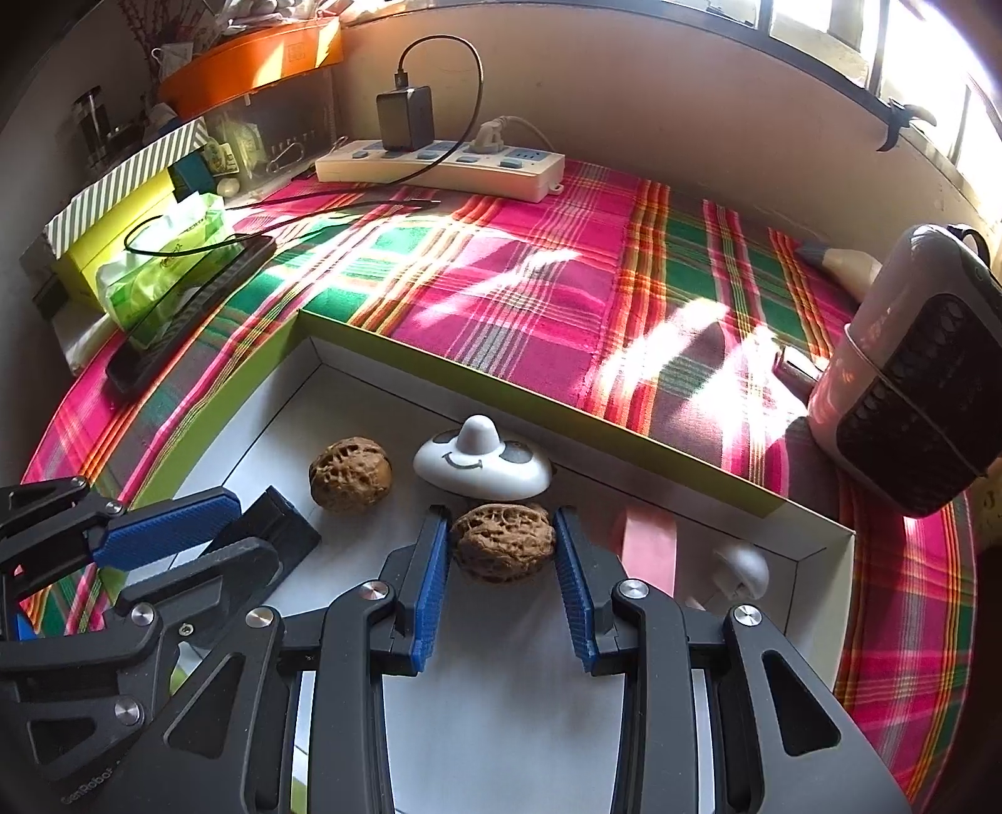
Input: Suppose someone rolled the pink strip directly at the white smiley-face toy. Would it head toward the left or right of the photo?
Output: Left
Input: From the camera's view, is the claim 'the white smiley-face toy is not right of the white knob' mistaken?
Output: No
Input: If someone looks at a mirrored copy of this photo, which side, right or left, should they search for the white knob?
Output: Left
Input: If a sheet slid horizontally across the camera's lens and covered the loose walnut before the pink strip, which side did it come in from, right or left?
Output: Left
